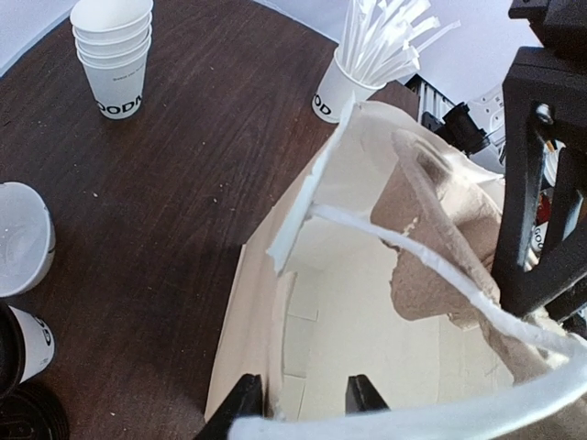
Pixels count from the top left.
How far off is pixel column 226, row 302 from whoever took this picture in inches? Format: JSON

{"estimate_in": 13.4}

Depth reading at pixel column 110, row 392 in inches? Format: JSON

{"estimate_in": 10.1}

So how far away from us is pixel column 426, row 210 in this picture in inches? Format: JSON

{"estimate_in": 4.1}

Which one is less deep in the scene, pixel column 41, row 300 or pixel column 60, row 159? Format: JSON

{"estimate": "pixel column 41, row 300"}

